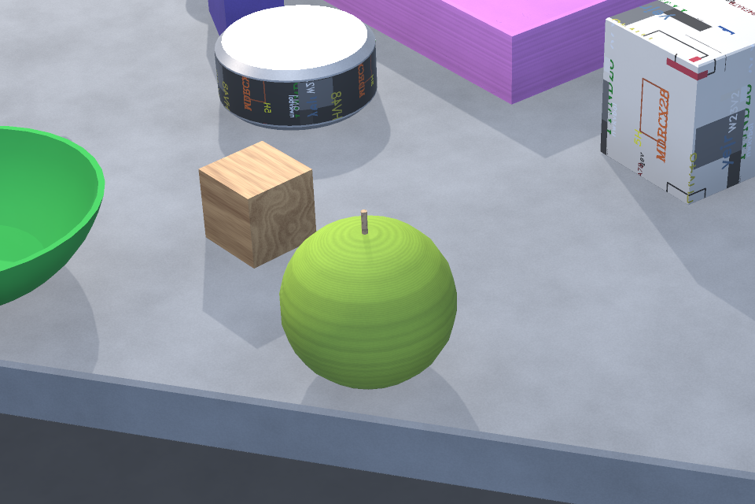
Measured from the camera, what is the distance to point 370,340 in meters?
0.677

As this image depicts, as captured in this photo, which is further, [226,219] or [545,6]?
[545,6]

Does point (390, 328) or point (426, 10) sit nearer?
point (390, 328)

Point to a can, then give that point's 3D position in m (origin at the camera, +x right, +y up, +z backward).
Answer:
(296, 67), at (-0.041, 0.094, -0.885)

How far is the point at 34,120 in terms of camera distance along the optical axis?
0.920m

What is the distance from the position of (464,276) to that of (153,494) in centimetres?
129.2

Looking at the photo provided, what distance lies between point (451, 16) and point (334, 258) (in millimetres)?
286

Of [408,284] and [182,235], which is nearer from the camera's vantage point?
[408,284]

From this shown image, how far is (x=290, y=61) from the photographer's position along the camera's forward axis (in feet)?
2.922

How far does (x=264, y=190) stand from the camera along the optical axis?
0.779 meters

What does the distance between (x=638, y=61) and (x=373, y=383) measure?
0.228m

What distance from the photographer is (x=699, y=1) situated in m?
0.841

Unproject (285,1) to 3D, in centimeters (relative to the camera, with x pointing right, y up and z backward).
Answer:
(-5.5, 14.9, -103.4)

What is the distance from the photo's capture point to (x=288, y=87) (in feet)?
2.898

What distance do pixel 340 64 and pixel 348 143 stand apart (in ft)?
0.134

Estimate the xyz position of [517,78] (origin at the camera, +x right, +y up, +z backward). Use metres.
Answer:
(0.073, 0.091, -0.910)

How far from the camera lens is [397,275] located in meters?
0.678

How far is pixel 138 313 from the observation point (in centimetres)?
76.7
